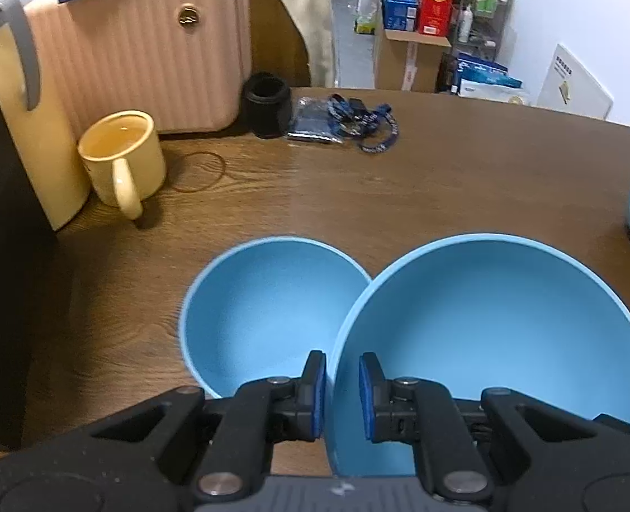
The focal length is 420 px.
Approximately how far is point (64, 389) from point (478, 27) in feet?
7.315

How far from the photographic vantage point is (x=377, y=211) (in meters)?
0.462

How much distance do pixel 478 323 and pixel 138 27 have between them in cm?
46.5

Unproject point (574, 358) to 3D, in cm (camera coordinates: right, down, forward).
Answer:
(12.6, 5.0, 17.1)

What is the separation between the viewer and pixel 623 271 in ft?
1.341

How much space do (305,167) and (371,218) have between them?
0.111 metres

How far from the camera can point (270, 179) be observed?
0.494 meters

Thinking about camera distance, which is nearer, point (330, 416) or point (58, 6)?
point (330, 416)

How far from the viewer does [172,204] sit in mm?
469

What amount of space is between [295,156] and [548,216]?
1.076 ft

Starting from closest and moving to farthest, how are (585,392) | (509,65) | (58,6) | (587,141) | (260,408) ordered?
1. (260,408)
2. (585,392)
3. (58,6)
4. (587,141)
5. (509,65)

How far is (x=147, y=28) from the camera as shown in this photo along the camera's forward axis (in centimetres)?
40.6

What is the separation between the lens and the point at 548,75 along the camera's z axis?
1365mm

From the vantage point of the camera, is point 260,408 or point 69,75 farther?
point 69,75

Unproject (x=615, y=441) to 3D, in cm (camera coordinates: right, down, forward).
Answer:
(5.7, 3.6, 5.9)

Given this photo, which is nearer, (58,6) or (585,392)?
(585,392)

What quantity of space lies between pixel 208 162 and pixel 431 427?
1.603ft

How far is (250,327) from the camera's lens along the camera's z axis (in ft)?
1.142

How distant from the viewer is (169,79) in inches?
18.22

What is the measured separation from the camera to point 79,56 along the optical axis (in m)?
0.422

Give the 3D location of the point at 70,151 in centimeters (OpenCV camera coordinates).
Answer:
(-29.4, -12.4, 42.8)

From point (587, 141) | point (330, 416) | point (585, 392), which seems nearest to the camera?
point (330, 416)

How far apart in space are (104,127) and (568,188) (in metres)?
0.613
